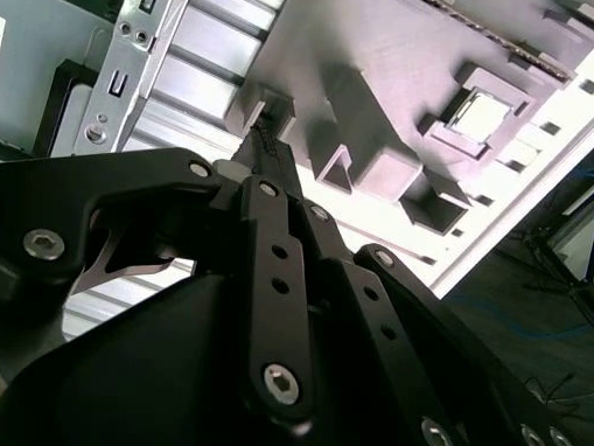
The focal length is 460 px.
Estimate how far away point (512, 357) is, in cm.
180.5
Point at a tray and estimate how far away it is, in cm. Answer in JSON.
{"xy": [358, 15], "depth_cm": 33.2}
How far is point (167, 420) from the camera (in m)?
0.061
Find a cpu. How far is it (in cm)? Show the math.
Pixel: (477, 117)
Edges: (465, 135), (492, 97)
Apparent size = √((492 - 465)² + (135 - 97)²) = 47 px
True size ≈ 3.4 cm
Distance from the camera = focal length × true size / apparent size = 460 × 3.4 / 47 = 33.3 cm
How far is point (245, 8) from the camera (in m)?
0.338
